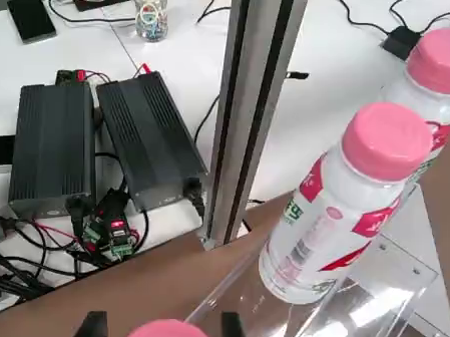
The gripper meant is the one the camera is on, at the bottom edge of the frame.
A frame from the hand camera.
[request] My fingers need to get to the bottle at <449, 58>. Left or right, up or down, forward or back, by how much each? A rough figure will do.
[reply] 16 cm to the right, then 12 cm up, then 8 cm forward
